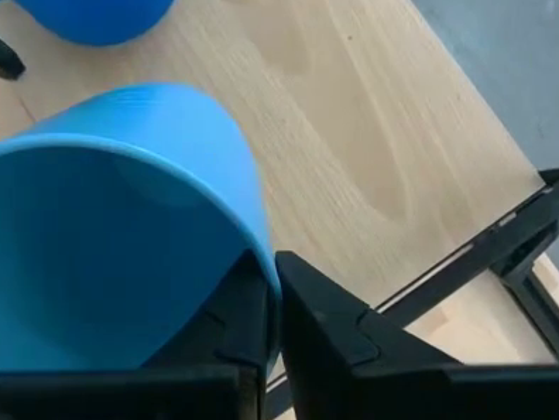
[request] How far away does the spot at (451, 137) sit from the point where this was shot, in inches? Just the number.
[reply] 9.6
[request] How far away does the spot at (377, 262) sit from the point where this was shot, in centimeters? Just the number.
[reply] 24.0
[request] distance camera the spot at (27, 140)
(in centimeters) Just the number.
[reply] 7.7
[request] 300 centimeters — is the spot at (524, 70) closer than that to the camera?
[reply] Yes
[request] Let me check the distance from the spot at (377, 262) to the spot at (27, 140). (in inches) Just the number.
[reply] 7.6
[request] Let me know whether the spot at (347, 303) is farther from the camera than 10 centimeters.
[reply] No
